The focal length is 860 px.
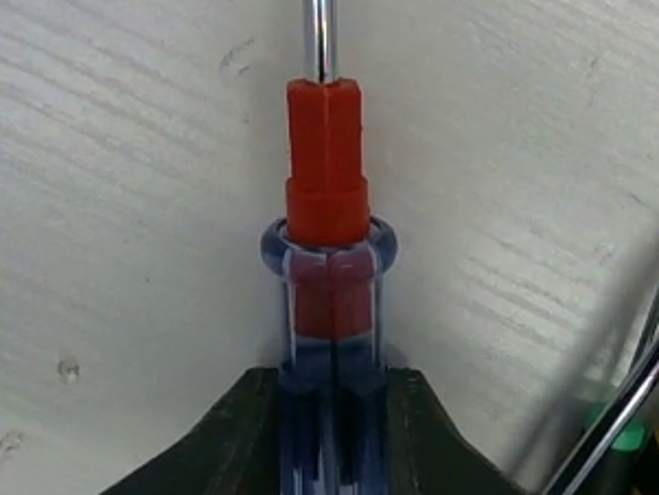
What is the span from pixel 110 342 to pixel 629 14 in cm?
9.6

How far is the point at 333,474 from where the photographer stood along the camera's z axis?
14.0 cm

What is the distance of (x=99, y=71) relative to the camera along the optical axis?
12.9 centimetres

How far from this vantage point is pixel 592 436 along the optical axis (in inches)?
5.58

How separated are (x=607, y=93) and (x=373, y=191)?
38 millimetres

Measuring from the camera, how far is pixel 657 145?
0.131 metres

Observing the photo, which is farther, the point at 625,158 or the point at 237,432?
the point at 625,158

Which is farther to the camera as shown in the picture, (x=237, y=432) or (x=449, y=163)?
(x=449, y=163)

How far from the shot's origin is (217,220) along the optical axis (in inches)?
5.36

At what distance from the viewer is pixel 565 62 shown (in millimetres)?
127

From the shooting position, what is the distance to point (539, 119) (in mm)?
130

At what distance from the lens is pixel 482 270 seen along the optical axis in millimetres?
138

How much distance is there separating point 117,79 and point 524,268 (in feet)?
0.228

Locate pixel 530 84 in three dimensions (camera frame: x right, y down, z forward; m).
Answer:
(0.030, -0.024, 0.128)

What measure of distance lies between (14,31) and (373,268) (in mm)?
63

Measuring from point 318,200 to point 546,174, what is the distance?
0.037 metres

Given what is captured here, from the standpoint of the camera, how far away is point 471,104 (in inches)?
5.10

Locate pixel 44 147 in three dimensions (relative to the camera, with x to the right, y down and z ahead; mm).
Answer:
(-43, -15, 133)

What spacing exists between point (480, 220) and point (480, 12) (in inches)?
1.24

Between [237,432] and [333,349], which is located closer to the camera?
[237,432]

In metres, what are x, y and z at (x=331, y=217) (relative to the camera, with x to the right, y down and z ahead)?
(0.000, -0.004, 0.125)
